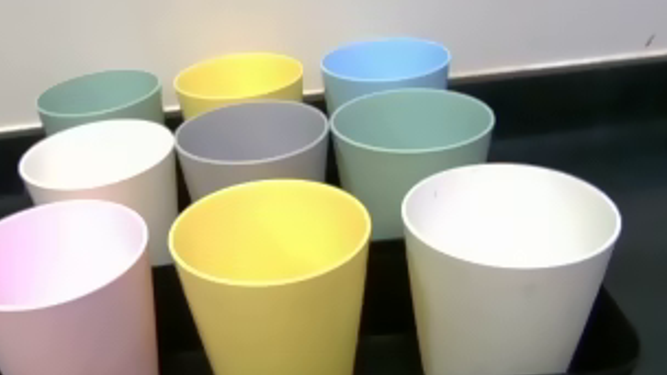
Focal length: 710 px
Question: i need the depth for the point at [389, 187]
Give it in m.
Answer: It's 0.329 m away.

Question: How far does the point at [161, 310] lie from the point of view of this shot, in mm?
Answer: Close to 324 mm.

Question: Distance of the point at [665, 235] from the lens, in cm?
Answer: Roughly 41.1 cm from the viewpoint.

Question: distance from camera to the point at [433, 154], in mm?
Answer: 318 mm, roughly.

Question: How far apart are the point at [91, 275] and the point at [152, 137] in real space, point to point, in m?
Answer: It's about 0.090 m.

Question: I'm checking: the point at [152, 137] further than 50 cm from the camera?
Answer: nope

